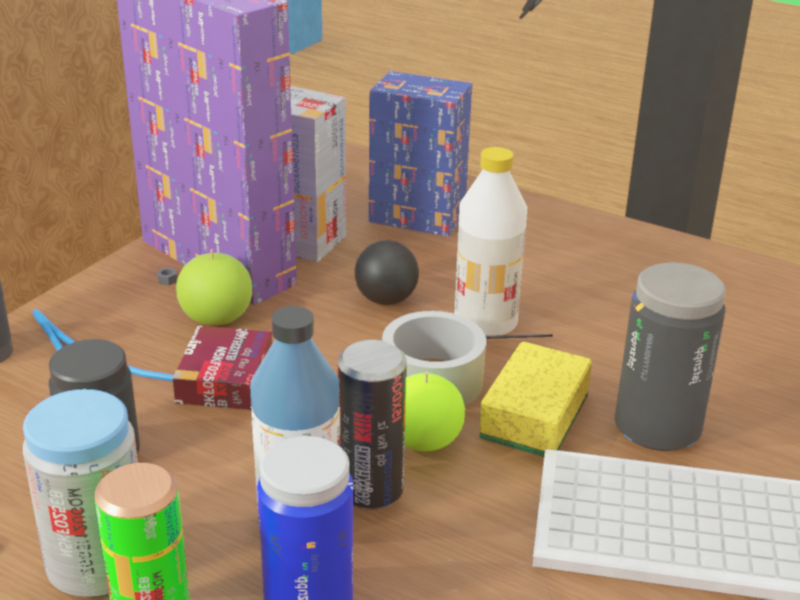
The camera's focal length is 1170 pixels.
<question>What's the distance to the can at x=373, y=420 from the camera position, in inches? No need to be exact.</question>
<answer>35</answer>
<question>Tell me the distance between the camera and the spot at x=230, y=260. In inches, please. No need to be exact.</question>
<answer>45</answer>
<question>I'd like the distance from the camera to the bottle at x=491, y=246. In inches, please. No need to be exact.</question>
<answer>44</answer>
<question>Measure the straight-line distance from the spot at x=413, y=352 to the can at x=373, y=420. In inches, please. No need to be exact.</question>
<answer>9</answer>
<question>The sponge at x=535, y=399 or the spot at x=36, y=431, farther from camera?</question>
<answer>sponge at x=535, y=399</answer>
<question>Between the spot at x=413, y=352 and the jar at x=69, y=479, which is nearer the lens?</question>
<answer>jar at x=69, y=479</answer>
